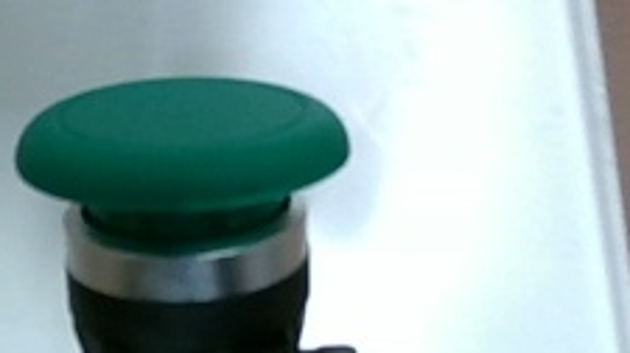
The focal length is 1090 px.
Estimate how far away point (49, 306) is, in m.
0.236
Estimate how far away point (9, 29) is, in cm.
22.9
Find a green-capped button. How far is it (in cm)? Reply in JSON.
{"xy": [177, 158], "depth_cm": 12.9}
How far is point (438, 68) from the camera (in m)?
0.240
